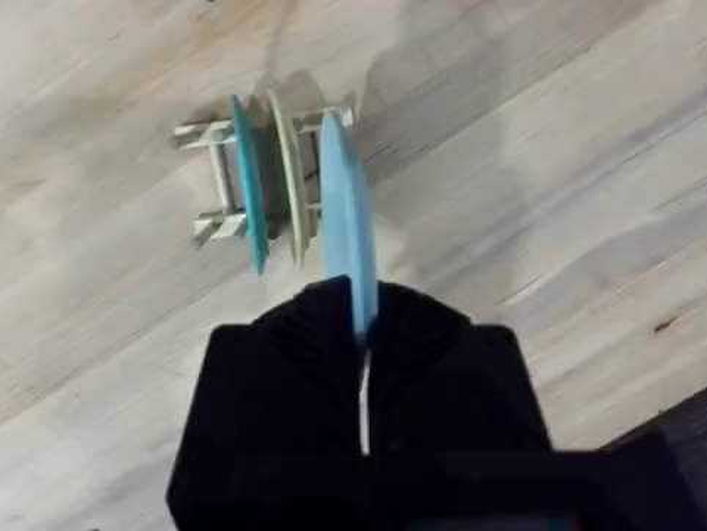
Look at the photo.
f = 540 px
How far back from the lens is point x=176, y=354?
44.1 cm
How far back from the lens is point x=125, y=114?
38.9 cm
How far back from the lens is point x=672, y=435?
153.6 cm
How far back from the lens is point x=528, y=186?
41.8 cm
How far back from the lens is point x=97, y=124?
39.0 cm
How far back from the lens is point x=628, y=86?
40.1 cm
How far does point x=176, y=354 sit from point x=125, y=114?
19.0 cm
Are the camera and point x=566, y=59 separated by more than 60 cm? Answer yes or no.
no
